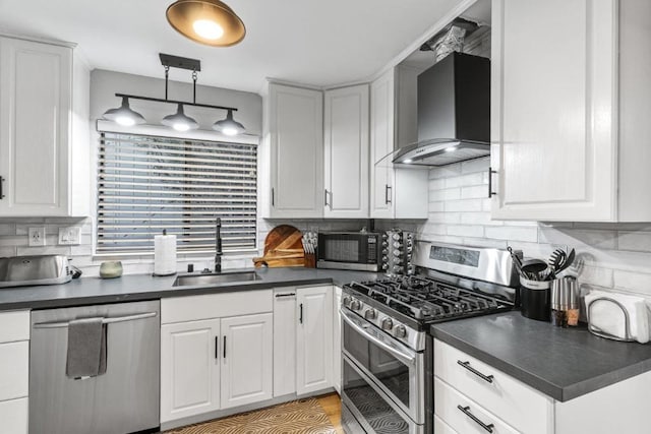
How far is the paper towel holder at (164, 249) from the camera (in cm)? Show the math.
Edge pixels: (164, 229), (164, 276)
Physical size ≈ 35.6 cm
Size in the image = 276 - 229 = 47 px
Focal length ≈ 320 px
Depth = focal length * physical size / size in the image = 320 * 35.6 / 47 = 242.4 cm
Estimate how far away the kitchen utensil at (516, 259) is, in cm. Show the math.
Edge pixels: (510, 246), (525, 277)
Physical size ≈ 16.7 cm
Size in the image = sqrt((525 - 510)^2 + (277 - 246)^2) = 34 px
Depth = focal length * physical size / size in the image = 320 * 16.7 / 34 = 157.2 cm
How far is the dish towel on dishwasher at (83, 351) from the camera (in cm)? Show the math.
Edge pixels: (86, 318), (85, 377)
Physical size ≈ 33.0 cm
Size in the image = sqrt((86 - 85)^2 + (377 - 318)^2) = 59 px
Depth = focal length * physical size / size in the image = 320 * 33.0 / 59 = 179.0 cm
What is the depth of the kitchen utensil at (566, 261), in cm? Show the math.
Edge pixels: (573, 248), (558, 273)
Physical size ≈ 13.5 cm
Size in the image = sqrt((573 - 558)^2 + (273 - 248)^2) = 29 px
Depth = focal length * physical size / size in the image = 320 * 13.5 / 29 = 149.0 cm
